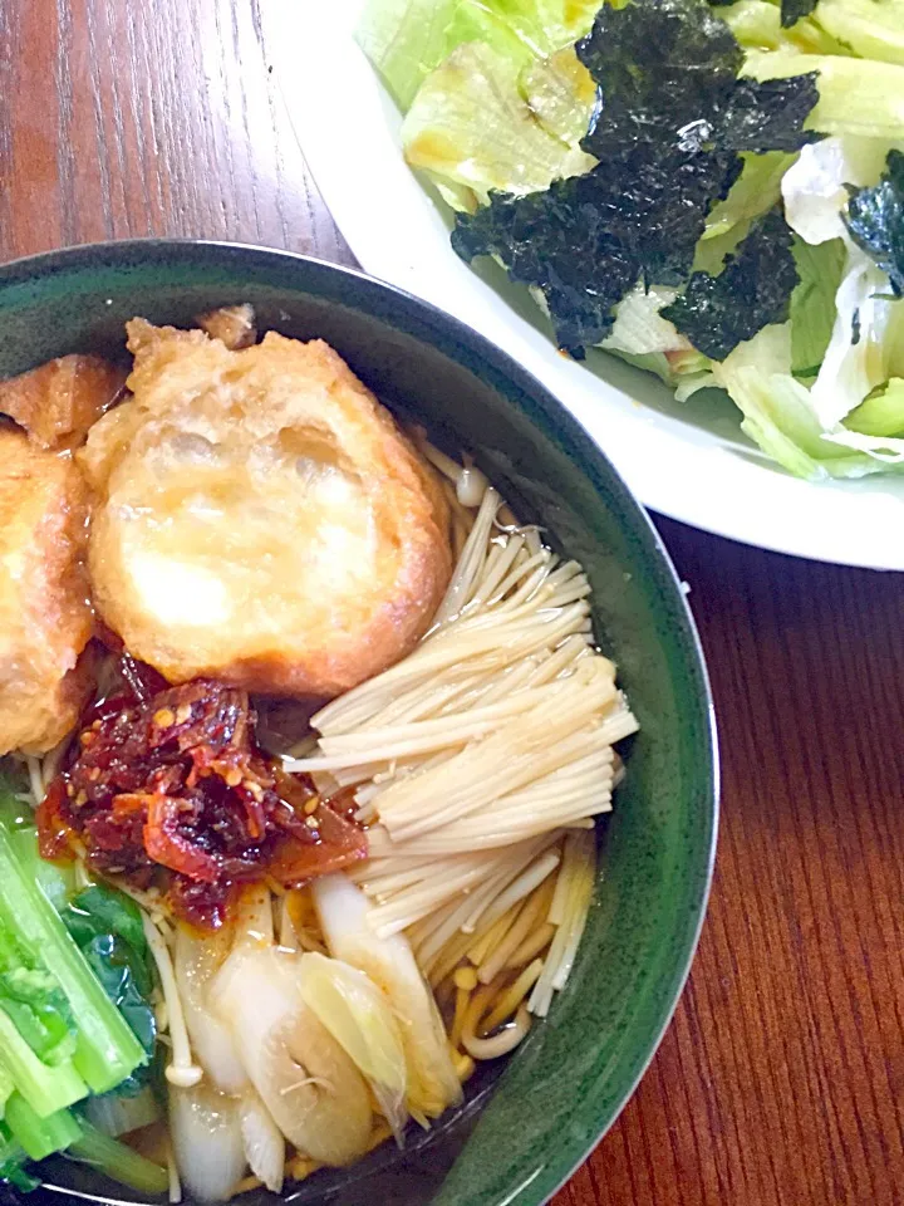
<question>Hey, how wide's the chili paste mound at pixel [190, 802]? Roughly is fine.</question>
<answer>4 cm</answer>
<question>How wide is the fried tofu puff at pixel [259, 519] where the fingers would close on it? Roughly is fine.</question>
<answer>6 cm</answer>
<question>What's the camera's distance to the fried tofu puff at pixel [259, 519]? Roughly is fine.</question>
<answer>29 cm</answer>
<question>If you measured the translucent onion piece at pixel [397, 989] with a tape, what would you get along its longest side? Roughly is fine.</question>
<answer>5 cm</answer>
